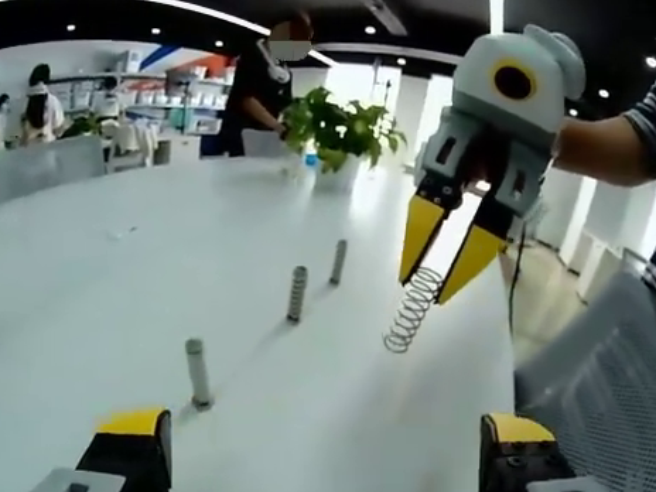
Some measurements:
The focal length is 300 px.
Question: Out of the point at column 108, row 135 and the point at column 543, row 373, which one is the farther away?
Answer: point at column 108, row 135

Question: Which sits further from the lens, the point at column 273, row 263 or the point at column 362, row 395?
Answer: point at column 273, row 263

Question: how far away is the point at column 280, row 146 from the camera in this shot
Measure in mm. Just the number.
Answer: 1488

